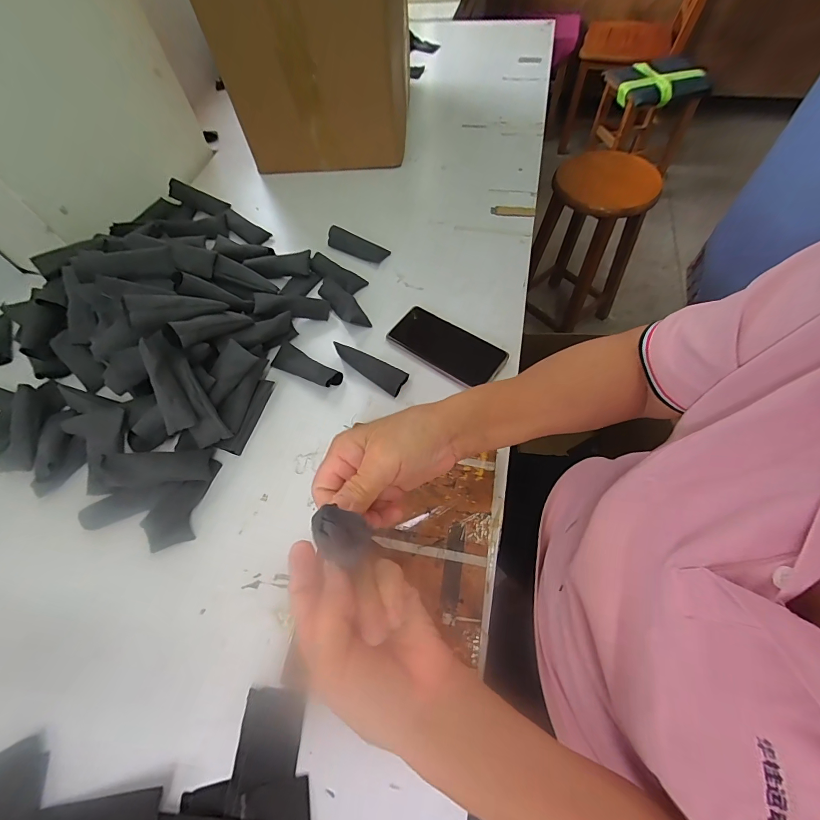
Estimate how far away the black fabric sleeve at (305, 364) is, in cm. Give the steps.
Edges: (277, 352), (339, 385)
True size across the view: about 9.6 cm
Size in pixels = sqrt((339 - 277)^2 + (385 - 352)^2) = 70 px
Focal length: about 380 px
Distance = focal length * true size / size in pixels = 380 * 9.6 / 70 = 52.1 cm
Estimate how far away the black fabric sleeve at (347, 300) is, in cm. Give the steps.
Edges: (325, 278), (368, 327)
True size across the view: about 9.8 cm
Size in pixels = sqrt((368 - 325)^2 + (327 - 278)^2) = 65 px
Distance = focal length * true size / size in pixels = 380 * 9.8 / 65 = 57.3 cm
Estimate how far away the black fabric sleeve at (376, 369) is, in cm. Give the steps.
Edges: (333, 344), (406, 382)
True size across the view: about 11.0 cm
Size in pixels = sqrt((406 - 333)^2 + (382 - 344)^2) = 82 px
Distance = focal length * true size / size in pixels = 380 * 11.0 / 82 = 51.0 cm
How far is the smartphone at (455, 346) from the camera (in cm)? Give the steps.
Edges: (396, 323), (495, 374)
True size across the view: about 15.5 cm
Size in pixels = sqrt((495 - 396)^2 + (374 - 323)^2) = 111 px
Distance = focal length * true size / size in pixels = 380 * 15.5 / 111 = 53.1 cm
